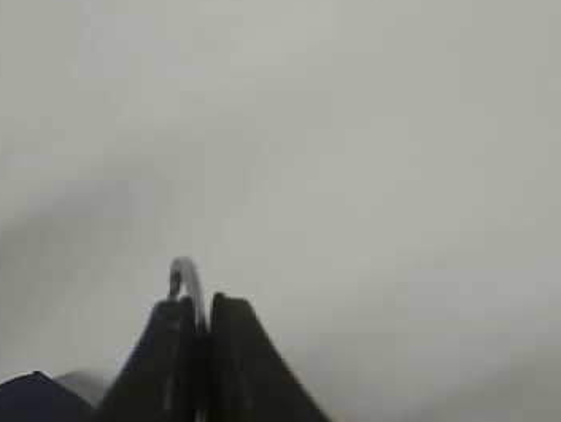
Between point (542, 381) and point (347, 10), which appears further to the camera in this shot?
point (347, 10)

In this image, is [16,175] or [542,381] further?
[16,175]

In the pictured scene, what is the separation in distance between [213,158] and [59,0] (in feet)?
0.492

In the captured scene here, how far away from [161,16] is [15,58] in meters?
0.084

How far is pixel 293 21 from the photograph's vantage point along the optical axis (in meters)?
0.380

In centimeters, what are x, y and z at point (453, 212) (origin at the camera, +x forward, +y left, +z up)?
(31.4, -6.7, 0.0)

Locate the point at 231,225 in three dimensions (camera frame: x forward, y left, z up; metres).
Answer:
(0.333, 0.021, -0.006)

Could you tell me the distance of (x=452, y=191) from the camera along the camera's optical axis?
0.318 metres

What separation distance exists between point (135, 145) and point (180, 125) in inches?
0.92

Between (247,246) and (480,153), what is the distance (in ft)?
0.333

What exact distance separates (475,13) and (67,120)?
0.200 metres

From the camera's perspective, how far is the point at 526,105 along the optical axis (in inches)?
13.00

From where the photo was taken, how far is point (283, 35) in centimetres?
37.6

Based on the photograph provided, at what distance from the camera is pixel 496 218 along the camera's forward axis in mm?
309

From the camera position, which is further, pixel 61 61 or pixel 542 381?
pixel 61 61

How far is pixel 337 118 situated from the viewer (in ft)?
1.139

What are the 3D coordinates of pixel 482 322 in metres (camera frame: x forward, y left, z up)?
(0.289, -0.072, -0.040)

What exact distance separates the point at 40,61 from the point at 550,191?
25.9cm

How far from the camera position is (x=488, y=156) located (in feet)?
1.059

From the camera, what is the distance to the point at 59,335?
1.066 feet

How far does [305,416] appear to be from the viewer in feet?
0.282
